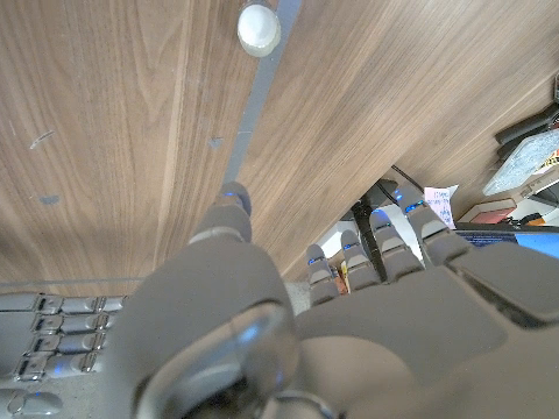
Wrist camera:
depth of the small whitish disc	24.3cm
